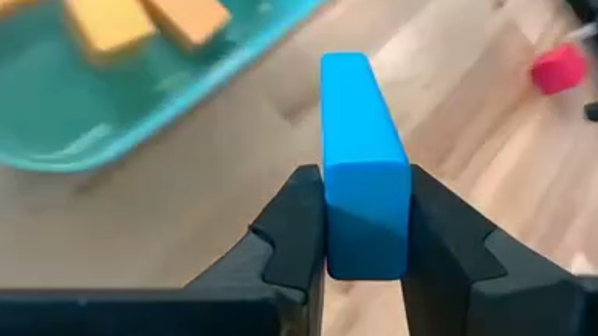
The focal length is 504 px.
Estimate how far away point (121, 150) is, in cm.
17.1
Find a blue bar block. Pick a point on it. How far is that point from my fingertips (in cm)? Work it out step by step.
Where the fingertips would meet: pixel (361, 193), depth ≈ 11.0 cm
Blue bar block: pixel (361, 166), depth ≈ 8.6 cm
Ahead = object depth - fingertip depth = 8.6 - 11.0 = -2.4 cm
Right of the fingertips ≈ -0.2 cm
Down from the fingertips ≈ -0.9 cm
Total distance = √(ahead² + right² + down²) = √((-2.4)² + (-0.2)² + (-0.9)²) = 2.6 cm
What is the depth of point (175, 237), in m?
0.248
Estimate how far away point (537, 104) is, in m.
0.419
